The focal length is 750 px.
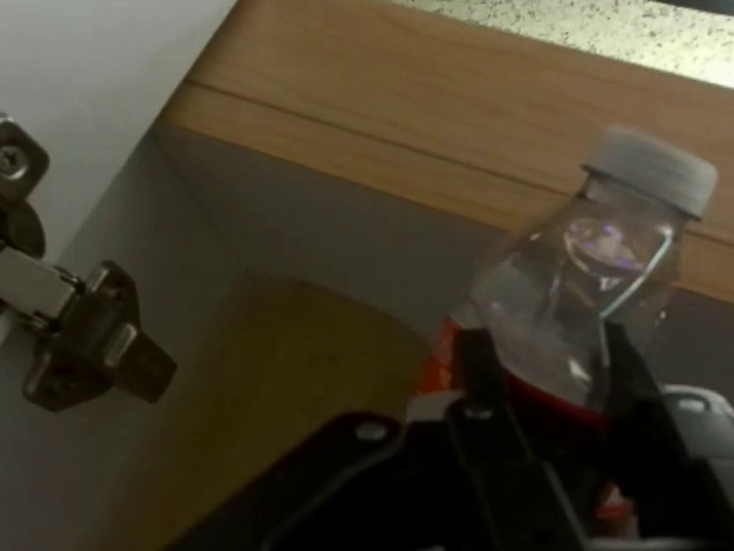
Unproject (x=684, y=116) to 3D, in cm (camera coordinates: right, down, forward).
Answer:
(9.5, -4.8, 22.3)

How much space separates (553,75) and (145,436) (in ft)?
0.680

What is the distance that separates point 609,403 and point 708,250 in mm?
78

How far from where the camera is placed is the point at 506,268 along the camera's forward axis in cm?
17.3

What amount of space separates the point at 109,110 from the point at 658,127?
0.162m

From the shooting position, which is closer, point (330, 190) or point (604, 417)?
point (604, 417)

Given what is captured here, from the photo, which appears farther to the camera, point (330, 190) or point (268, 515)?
point (330, 190)

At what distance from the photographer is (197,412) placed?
312mm

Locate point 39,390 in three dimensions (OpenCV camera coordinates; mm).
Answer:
(-104, 37, 245)

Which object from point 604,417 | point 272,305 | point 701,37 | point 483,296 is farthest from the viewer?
point 701,37

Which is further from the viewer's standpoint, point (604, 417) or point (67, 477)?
point (67, 477)

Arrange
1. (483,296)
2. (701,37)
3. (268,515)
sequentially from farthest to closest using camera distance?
(701,37)
(483,296)
(268,515)

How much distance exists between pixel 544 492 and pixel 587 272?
0.083 metres

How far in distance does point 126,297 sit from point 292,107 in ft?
0.293

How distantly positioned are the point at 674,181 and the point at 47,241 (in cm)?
16.7

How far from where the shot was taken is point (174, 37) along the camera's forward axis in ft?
0.804

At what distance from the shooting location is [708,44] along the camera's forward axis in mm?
559

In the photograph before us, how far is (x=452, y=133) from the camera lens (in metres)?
0.233

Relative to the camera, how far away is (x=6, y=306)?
0.210 metres

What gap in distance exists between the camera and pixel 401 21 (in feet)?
0.839

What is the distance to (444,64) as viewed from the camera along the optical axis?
24.5cm

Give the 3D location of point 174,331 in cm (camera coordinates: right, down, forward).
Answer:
(-7.6, 2.3, 30.4)

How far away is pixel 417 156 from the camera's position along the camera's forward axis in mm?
232
